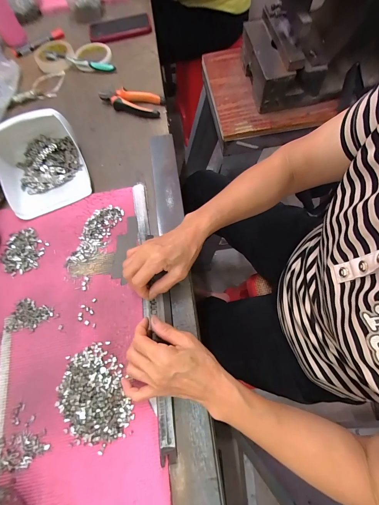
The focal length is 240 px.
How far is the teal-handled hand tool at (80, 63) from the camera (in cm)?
62.4
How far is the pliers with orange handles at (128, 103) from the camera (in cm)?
54.7
